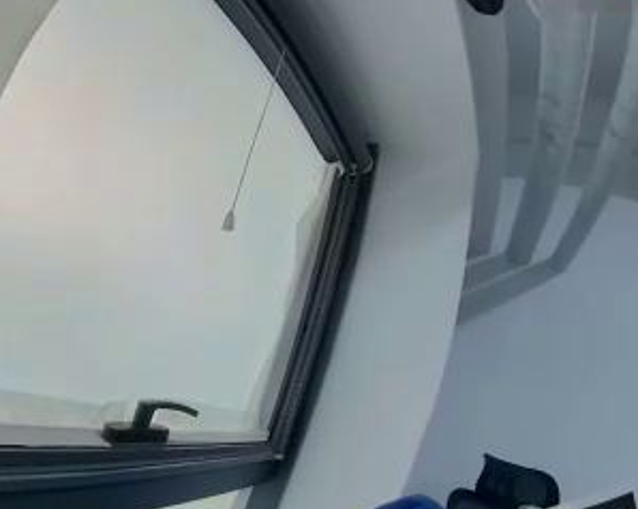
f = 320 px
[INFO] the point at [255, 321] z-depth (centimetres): 65
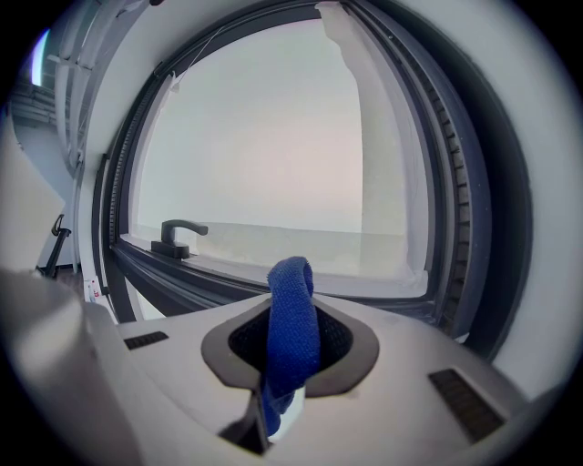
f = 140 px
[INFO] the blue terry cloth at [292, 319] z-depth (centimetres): 6
